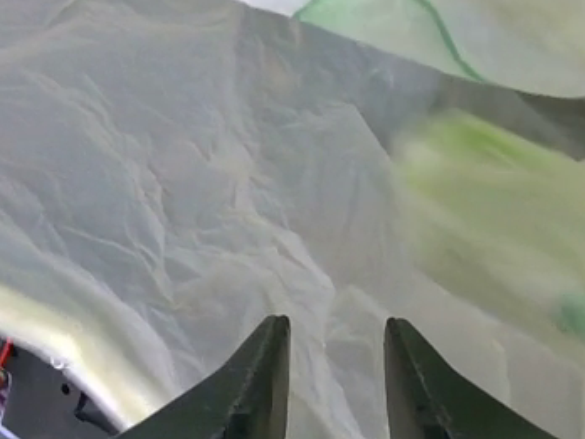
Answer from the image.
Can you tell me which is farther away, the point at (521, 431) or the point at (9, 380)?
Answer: point at (9, 380)
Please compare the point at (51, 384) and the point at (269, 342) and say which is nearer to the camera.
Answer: point at (269, 342)
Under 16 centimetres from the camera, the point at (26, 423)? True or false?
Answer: false
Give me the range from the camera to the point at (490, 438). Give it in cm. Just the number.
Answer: 7.8
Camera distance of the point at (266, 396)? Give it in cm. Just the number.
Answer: 10.5
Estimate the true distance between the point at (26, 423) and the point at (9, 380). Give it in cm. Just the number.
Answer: 2.6
